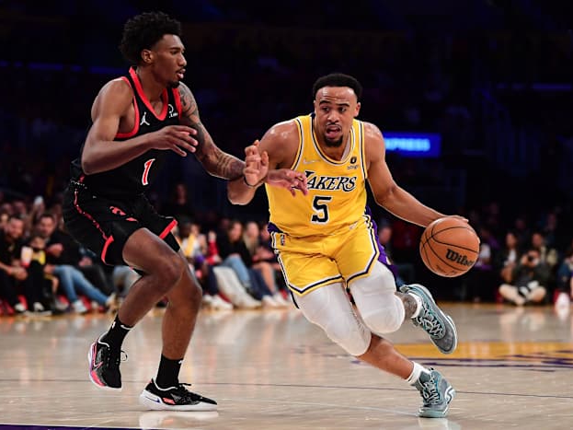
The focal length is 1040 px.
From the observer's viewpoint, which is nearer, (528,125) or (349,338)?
(349,338)

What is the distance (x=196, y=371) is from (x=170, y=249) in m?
2.47

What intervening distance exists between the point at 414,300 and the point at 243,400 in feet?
3.93

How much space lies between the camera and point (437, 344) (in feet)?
20.1

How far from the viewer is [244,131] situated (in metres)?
20.3

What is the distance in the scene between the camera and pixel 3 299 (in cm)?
1318

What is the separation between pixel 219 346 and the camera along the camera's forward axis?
31.9 ft

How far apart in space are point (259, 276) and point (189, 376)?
8.29 m

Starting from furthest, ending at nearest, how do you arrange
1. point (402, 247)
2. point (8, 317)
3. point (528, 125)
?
point (528, 125) → point (402, 247) → point (8, 317)

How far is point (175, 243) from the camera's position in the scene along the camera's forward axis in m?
5.85

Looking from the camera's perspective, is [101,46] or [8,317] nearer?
[8,317]

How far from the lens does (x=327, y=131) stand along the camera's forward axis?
5843 mm

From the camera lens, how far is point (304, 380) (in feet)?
23.7

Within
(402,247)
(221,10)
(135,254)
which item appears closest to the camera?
(135,254)

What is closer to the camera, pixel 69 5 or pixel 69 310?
pixel 69 310

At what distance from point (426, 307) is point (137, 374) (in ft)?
8.38

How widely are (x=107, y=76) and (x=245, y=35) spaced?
3877 mm

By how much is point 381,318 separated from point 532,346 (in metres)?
4.62

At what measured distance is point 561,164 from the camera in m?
20.7

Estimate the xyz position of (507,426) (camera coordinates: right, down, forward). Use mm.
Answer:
(1104, 1058, 5185)

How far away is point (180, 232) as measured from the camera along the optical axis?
15.1 meters

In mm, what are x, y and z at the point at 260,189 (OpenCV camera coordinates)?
(-480, -480, 19329)

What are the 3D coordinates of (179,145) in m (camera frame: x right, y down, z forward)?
(-0.53, -0.34, 5.11)
